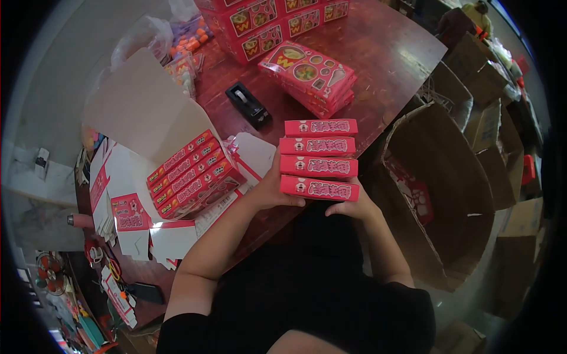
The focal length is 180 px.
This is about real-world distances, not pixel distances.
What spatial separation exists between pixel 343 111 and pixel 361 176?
0.750 ft

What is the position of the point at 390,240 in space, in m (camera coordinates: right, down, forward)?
(0.256, 0.155, 0.340)

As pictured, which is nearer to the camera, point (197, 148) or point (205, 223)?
point (197, 148)

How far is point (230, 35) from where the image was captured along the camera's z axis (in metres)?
0.442

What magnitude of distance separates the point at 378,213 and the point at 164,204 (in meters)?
0.484

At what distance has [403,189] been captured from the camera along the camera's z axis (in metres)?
0.919

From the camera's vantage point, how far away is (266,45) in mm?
561

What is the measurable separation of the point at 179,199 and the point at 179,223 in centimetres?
16.7

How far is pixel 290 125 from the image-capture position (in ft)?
0.956

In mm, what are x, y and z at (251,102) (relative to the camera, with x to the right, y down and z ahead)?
(-79, -200, 483)

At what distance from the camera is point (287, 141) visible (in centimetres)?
28.7

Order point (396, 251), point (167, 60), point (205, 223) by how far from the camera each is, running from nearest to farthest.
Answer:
point (396, 251) < point (205, 223) < point (167, 60)

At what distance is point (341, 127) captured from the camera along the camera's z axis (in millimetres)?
280

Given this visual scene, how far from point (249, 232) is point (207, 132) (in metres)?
0.275

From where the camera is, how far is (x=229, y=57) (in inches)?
24.00

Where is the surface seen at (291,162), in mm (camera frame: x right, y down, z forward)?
(20, -17, 280)

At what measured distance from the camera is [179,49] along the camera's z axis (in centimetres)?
62.5

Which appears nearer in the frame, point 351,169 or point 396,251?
point 351,169

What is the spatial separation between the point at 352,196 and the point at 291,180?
0.321 feet

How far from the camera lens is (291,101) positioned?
0.541 m

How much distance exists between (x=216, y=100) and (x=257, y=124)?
7.74 inches

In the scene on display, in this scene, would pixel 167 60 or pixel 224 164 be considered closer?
pixel 224 164

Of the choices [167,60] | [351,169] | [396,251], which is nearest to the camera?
[351,169]
